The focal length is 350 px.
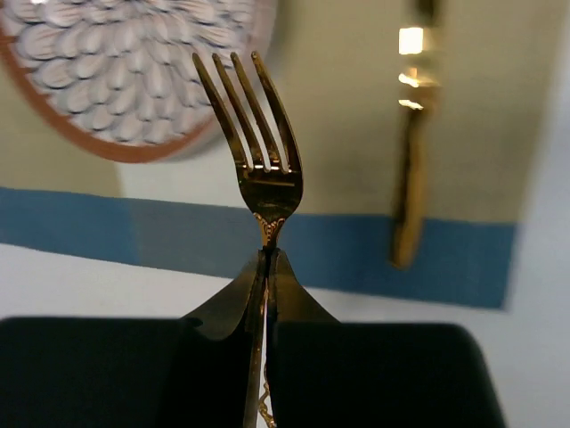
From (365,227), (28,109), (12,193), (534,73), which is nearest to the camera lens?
(534,73)

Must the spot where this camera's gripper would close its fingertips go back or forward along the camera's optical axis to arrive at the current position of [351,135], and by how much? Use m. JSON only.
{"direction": "forward", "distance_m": 0.068}

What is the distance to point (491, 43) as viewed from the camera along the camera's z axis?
18.2cm

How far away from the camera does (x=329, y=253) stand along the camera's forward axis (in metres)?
0.250

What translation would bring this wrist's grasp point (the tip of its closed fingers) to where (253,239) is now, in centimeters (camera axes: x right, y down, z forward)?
(-1.8, -0.1, 11.5)

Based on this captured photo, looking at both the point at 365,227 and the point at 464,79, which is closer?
the point at 464,79

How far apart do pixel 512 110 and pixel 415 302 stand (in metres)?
0.135

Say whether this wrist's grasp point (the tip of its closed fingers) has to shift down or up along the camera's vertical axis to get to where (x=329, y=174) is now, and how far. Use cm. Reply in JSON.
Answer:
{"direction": "up", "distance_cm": 4.6}

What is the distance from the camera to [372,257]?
9.49 inches

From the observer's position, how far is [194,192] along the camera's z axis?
0.265 metres

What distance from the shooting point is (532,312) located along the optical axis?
0.223m

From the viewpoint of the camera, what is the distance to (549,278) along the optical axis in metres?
0.213

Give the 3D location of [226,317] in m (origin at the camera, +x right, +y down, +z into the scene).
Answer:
(-0.013, 0.022, 0.078)

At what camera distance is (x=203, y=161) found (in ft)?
0.833

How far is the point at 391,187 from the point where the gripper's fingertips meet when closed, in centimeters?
10.9

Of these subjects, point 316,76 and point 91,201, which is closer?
point 316,76

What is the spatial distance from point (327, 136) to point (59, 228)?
268 mm

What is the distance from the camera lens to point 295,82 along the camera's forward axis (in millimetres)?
217

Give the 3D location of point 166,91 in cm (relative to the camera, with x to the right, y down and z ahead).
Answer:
(-8.2, -8.8, 24.0)

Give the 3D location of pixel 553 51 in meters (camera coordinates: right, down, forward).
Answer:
(0.137, -0.086, 0.176)

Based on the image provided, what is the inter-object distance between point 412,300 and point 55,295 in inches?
14.01

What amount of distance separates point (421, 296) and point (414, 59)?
0.152m

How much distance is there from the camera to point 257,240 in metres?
0.263

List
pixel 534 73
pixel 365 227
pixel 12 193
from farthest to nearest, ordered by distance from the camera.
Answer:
pixel 12 193 → pixel 365 227 → pixel 534 73

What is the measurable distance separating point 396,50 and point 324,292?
0.553ft

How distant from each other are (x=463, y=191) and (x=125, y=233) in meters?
0.265

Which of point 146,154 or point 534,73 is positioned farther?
point 146,154
